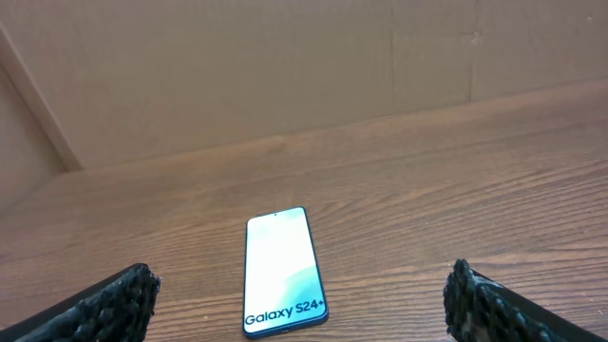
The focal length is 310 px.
To center on the smartphone at <283, 297>, the arm must translate left.
The approach depth from the fingertips to the smartphone at <283, 297> is about 13 centimeters.
For pointing at the smartphone at <283, 297>, the required shift in the wrist image is down.
